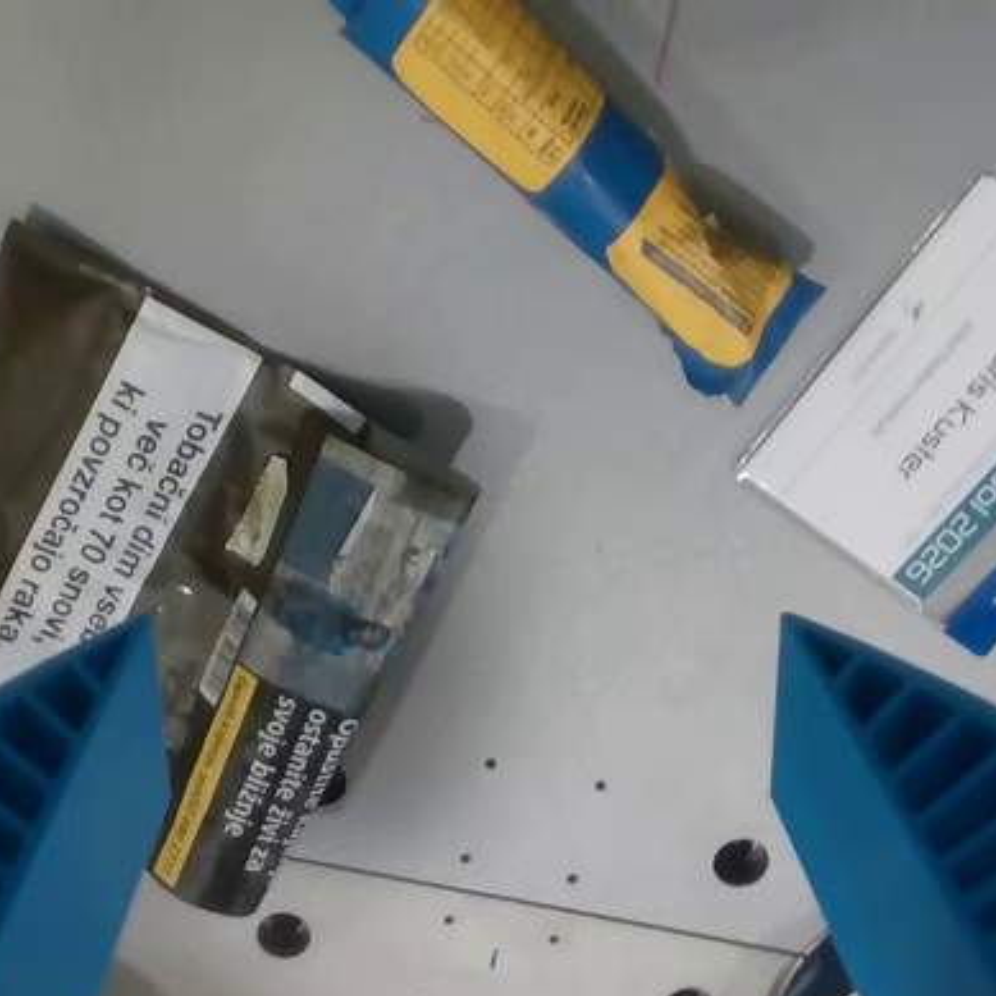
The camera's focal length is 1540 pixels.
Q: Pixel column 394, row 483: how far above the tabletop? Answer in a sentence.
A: Its height is 2.7cm.
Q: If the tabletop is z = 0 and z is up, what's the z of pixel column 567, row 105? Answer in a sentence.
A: Its height is 3.1cm.
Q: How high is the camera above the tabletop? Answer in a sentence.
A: It's 42.8cm up.
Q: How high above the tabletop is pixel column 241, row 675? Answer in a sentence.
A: Its height is 2.8cm.
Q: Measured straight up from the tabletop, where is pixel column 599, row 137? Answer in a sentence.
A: Its height is 3.0cm.
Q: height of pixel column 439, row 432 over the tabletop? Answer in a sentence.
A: Its height is 0.0cm.
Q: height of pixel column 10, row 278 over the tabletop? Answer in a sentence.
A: Its height is 0.0cm.
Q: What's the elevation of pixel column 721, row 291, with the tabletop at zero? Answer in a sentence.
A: It's 3.0cm up.
